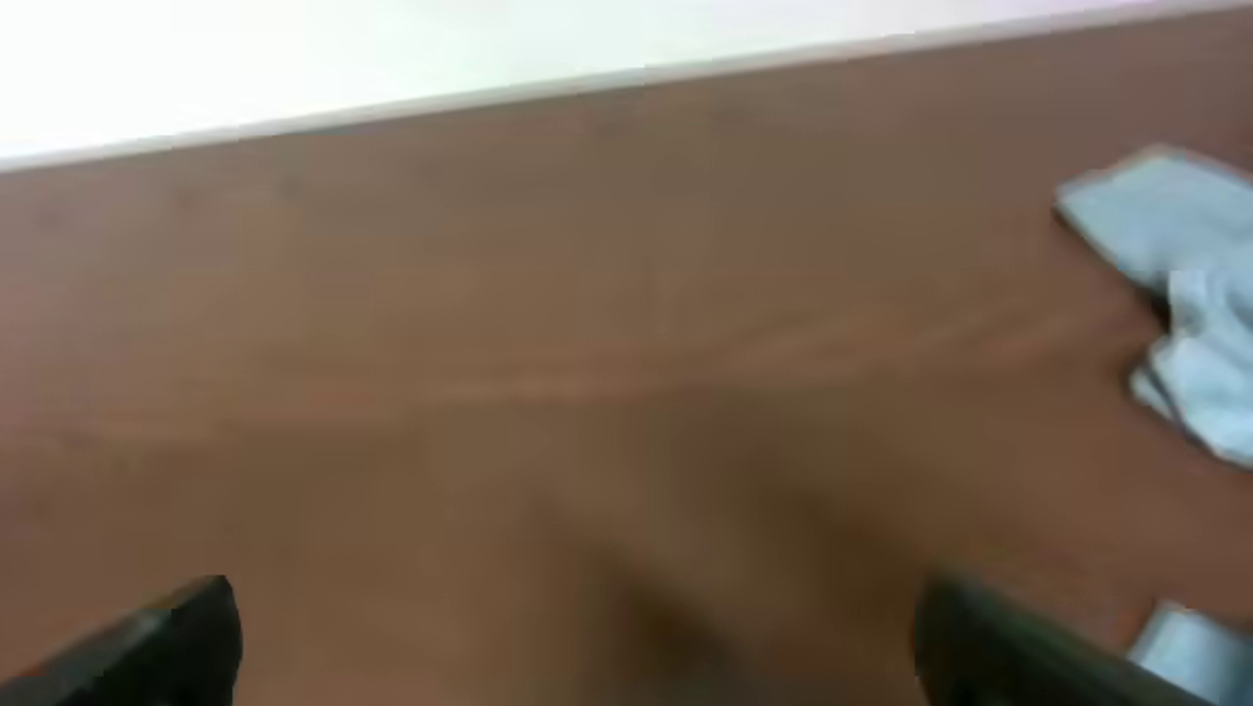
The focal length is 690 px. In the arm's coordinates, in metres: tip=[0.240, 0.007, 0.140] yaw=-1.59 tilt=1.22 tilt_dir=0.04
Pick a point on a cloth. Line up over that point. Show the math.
Cloth: at (1161, 210)
Going straight down, the gripper lands: below the picture
Error right in the picture ≈ 0.288 m
Error up in the picture ≈ 0.272 m
Picture right, in the arm's axes = (cos(yaw), sin(yaw)) = (cos(-1.59), sin(-1.59)) = (-0.019, -1.000)
Picture up, in the arm's axes = (-sin(yaw), cos(yaw)) = (1.000, -0.019)
Move = error right × picture right + error up × picture up = 0.288 × (-0.019, -1.000) + 0.272 × (1.000, -0.019) = (0.267, -0.293) m
Target = tip + move = (0.240, 0.007) + (0.267, -0.293) = (0.507, -0.286) m
Distance to move = √(0.267² + (-0.293)²) = 0.396 m
Lined up before moving (within 0.02 m)? 0.396 ≥ 0.02, so no
